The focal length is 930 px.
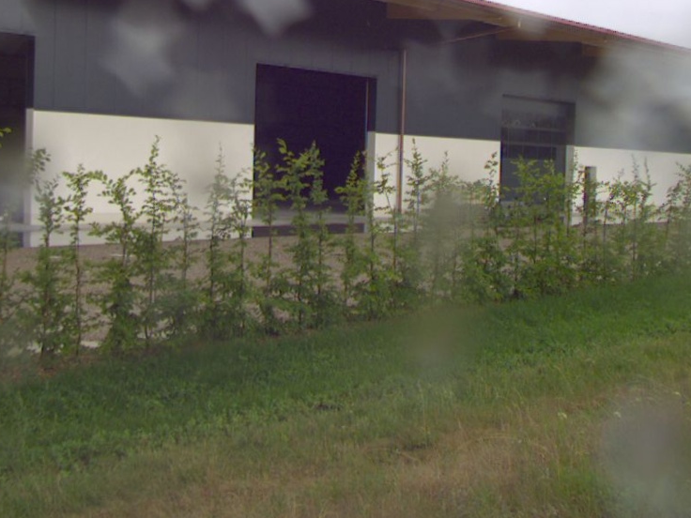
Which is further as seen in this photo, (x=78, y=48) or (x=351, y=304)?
(x=78, y=48)

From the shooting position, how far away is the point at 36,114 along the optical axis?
962 inches

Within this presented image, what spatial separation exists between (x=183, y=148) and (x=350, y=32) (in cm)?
850

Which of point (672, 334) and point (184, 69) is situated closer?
point (672, 334)

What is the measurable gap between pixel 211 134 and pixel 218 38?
2929 millimetres

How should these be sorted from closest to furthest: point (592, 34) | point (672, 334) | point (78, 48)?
point (672, 334)
point (78, 48)
point (592, 34)

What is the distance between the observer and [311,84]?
62.1 m

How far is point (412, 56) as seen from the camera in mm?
35516

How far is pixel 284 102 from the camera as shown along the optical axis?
2378 inches

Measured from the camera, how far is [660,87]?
5011 centimetres

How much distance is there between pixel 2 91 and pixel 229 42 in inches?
871

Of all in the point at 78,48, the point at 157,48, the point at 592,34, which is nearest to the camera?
the point at 78,48

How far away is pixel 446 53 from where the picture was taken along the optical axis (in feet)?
122

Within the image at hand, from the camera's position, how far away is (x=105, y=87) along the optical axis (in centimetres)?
2595

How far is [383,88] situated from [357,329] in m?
25.9

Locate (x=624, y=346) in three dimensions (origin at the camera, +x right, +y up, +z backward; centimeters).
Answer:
(275, -82, -976)

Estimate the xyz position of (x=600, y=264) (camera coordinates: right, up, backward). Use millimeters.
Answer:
(3561, -42, -13708)

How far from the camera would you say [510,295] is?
12.1m

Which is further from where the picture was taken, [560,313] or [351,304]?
[560,313]

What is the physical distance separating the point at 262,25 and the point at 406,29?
7.25m

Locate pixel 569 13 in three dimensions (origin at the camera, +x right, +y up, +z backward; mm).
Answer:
(8012, 8535, -34042)

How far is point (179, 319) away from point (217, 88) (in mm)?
21449

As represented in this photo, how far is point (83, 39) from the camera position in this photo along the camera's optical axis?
82.8 feet
